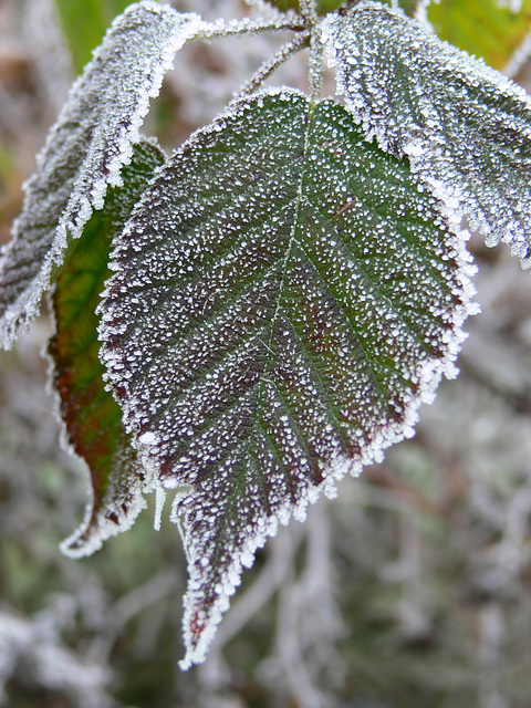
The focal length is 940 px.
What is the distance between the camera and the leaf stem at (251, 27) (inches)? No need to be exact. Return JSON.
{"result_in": 5}
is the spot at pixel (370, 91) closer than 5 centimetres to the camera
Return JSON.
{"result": false}
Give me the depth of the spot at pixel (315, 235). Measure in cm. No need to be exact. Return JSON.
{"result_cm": 11}
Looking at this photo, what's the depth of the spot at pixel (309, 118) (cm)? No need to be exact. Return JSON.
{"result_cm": 11}
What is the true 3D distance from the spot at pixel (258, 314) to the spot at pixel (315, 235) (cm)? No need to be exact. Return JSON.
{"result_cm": 1}
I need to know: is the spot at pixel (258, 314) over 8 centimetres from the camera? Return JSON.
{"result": true}
